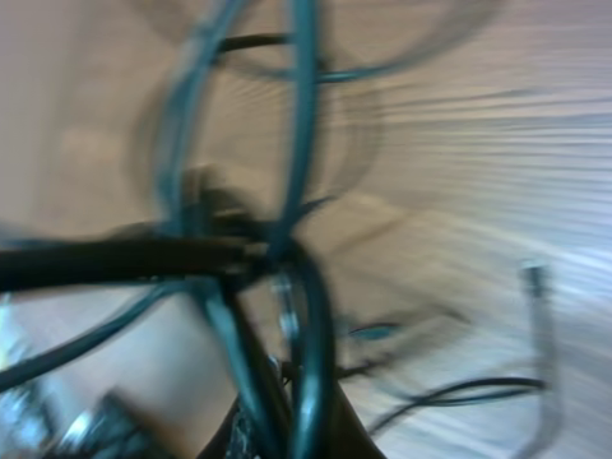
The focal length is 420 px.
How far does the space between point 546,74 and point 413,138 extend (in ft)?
0.39

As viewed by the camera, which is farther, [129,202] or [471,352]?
[129,202]

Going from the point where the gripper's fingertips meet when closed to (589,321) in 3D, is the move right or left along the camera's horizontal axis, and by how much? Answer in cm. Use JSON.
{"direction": "right", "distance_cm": 20.9}

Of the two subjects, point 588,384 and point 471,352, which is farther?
point 471,352

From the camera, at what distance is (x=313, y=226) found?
1.471 feet

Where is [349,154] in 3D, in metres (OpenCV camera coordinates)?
(0.046, -0.078, 0.435)

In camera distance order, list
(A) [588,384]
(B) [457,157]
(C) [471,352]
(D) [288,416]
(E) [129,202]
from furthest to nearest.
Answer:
1. (E) [129,202]
2. (B) [457,157]
3. (C) [471,352]
4. (A) [588,384]
5. (D) [288,416]

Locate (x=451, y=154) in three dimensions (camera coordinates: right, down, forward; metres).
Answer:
(0.132, -0.068, 0.375)

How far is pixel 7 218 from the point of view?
31.95 inches

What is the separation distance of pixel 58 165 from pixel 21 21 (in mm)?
268

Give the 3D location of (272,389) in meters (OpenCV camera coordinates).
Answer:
(-0.006, 0.029, 0.074)

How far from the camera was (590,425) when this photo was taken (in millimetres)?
293

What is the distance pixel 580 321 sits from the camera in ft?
1.00

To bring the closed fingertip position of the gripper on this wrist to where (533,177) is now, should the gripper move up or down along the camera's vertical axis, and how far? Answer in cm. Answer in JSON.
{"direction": "up", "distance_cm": 7.6}

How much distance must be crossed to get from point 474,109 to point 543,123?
0.190 feet

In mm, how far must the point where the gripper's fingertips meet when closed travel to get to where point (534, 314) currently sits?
291

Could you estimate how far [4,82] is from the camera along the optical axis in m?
0.76

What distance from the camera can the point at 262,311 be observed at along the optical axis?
0.47 metres

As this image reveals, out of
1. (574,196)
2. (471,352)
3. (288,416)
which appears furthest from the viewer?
(471,352)

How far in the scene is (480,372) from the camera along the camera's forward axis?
33.8 cm

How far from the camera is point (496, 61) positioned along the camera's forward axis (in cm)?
36.4

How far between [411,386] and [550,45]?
31.4 centimetres

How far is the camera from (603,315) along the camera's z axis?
29.8 cm

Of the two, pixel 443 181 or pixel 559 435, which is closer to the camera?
pixel 559 435

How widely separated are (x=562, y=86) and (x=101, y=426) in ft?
2.20

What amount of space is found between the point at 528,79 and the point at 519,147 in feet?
0.19

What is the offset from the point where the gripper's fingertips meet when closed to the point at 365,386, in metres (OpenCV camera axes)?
(0.057, 0.115, 0.296)
